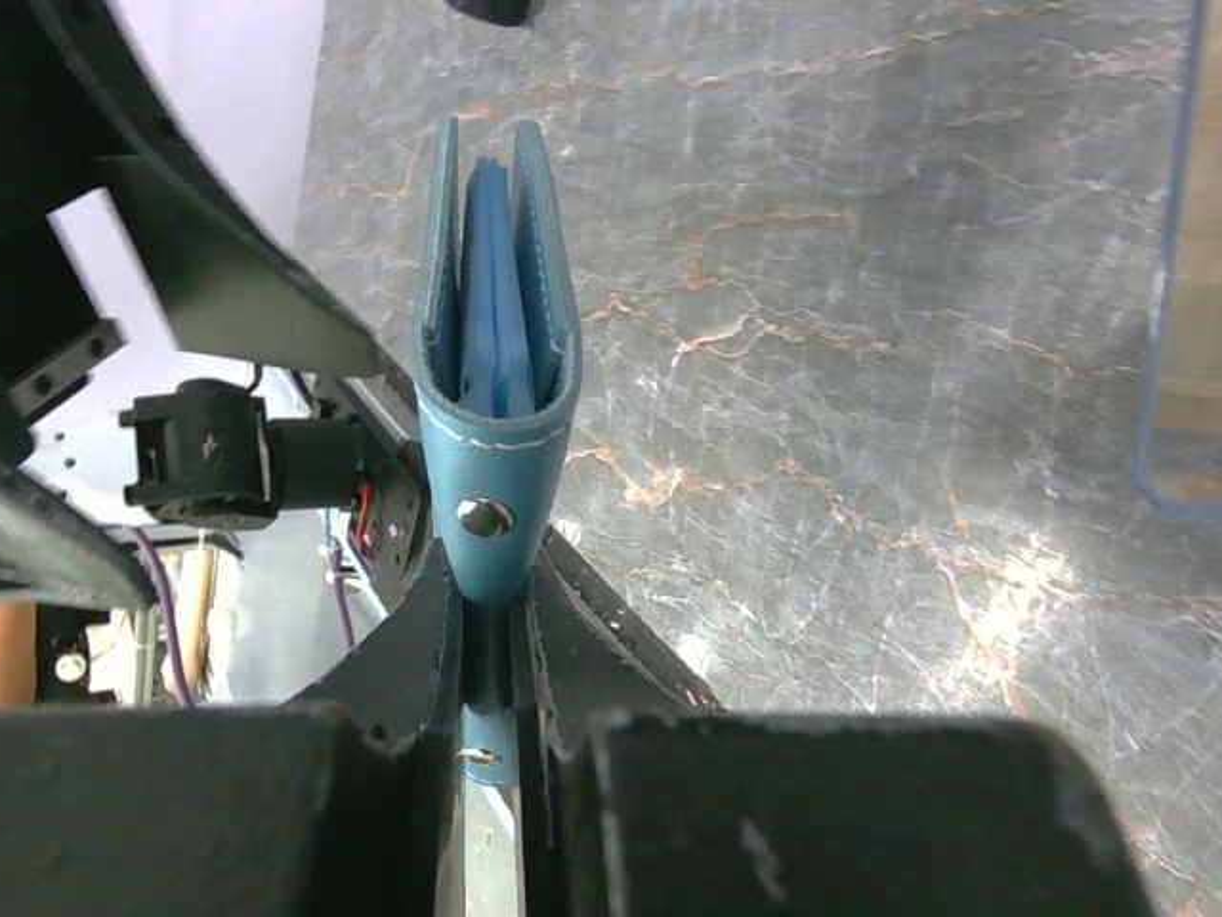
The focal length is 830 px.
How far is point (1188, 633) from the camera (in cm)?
18.6
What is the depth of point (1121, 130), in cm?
19.5
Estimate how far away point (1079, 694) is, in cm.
20.5
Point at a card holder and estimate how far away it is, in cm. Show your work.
Pixel: (495, 310)
Edge pixels: (415, 363), (579, 363)
Apparent size = 579 − 415 = 164 px
Real size ≈ 1.9 cm
Distance = focal length × real size ÷ apparent size = 830 × 1.9 ÷ 164 = 9.6 cm
